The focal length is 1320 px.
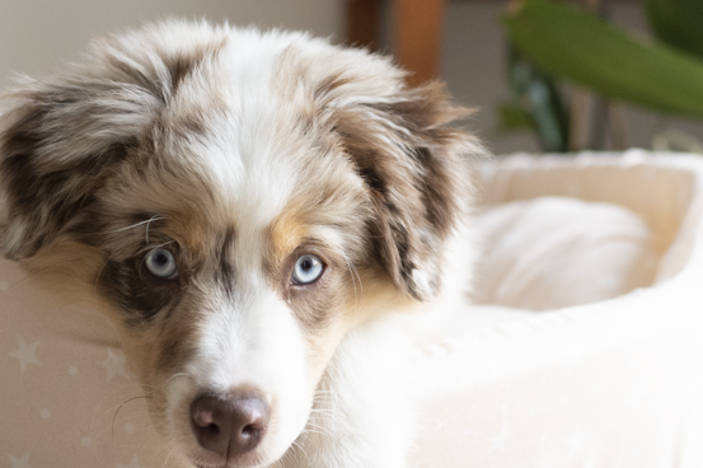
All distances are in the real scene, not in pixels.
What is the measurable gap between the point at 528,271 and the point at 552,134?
3.34 feet

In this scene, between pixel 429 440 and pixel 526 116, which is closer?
pixel 429 440

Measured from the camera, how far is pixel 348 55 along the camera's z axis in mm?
1839

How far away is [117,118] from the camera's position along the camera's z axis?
1593mm

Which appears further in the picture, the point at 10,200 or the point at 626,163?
the point at 626,163

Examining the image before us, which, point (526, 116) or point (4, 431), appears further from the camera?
point (526, 116)

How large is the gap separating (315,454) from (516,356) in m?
0.41

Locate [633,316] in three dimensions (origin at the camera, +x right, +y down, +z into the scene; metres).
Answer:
(0.41, 0.12, 2.00)

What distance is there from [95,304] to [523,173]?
1.52m

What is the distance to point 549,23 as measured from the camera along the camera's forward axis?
9.75ft

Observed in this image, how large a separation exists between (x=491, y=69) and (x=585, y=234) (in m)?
1.75

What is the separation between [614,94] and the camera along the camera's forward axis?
298 cm

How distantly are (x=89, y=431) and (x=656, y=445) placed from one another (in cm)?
90

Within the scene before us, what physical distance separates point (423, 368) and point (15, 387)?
54 centimetres

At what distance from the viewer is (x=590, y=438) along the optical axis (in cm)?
196

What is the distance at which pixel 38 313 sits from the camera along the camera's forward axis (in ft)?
5.38

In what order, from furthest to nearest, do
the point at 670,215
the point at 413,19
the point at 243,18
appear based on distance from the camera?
1. the point at 243,18
2. the point at 413,19
3. the point at 670,215

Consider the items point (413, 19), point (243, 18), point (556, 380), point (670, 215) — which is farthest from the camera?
point (243, 18)

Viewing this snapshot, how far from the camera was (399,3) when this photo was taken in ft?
10.9

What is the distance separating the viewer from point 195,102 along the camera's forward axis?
160 cm

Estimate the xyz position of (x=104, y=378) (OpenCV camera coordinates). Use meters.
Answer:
(-0.31, 0.18, 1.63)

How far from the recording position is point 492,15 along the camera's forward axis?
4.18 metres

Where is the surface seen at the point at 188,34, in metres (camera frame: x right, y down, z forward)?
(-0.23, -0.28, 1.84)
